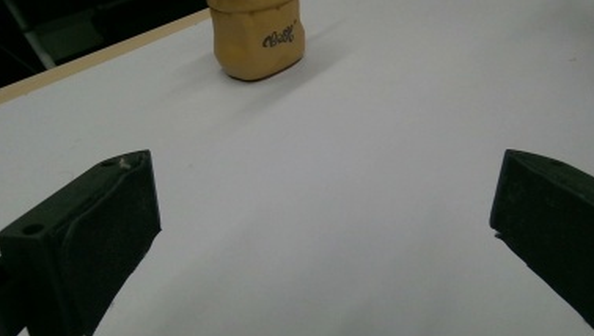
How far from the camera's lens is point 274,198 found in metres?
0.20

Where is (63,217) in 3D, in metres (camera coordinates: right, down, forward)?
(-0.042, 0.009, 0.062)

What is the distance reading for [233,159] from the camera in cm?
22.9

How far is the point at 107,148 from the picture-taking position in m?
0.25

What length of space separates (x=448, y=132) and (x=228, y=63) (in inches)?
7.36

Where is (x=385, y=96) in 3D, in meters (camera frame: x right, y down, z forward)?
(0.069, -0.056, 0.264)

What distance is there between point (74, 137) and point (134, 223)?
23.5 centimetres

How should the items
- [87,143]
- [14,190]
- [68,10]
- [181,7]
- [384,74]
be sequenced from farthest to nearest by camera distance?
1. [68,10]
2. [181,7]
3. [384,74]
4. [87,143]
5. [14,190]

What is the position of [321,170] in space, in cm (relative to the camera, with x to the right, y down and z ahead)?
(1.5, 0.1, 21.2)

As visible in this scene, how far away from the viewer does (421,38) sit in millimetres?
333

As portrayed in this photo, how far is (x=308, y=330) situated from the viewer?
0.14m

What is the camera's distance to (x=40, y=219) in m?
0.06

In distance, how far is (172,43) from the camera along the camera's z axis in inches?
15.36

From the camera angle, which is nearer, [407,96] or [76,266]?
[76,266]

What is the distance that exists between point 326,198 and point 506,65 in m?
0.21

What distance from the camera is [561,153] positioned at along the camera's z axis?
20.1 cm

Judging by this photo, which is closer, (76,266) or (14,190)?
(76,266)

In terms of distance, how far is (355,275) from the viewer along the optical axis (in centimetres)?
15.9

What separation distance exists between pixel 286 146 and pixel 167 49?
0.765 ft

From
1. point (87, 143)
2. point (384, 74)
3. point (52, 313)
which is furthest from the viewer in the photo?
point (384, 74)

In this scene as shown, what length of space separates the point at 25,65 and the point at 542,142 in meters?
1.88

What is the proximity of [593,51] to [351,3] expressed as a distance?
0.837ft

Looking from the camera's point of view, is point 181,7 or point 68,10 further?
point 68,10
